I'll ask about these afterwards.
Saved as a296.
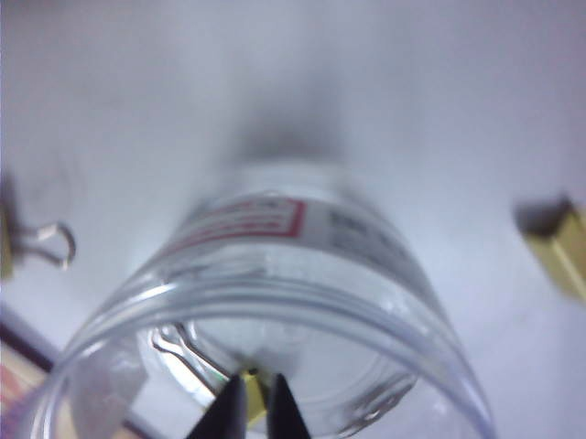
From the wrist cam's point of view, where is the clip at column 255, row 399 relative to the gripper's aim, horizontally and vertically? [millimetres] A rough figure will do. left: 7 / down: 44
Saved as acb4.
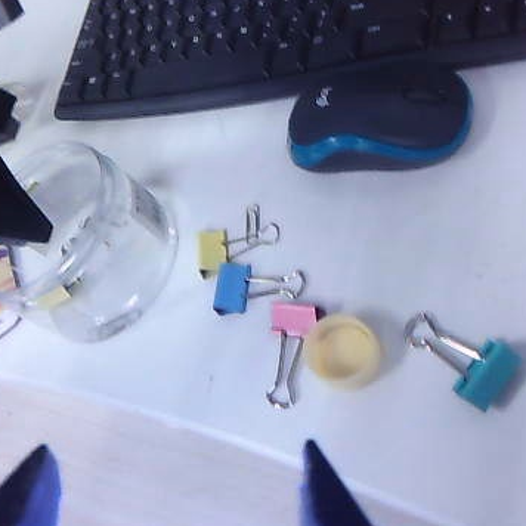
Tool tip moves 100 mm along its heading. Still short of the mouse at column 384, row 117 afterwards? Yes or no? Yes.
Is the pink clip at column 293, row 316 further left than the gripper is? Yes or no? No.
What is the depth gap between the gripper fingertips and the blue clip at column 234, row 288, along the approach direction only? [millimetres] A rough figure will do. 210
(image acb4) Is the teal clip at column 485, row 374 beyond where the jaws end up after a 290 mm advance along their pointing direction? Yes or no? No.
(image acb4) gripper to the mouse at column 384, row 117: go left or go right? right
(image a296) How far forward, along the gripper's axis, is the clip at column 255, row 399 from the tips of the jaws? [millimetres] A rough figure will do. 31
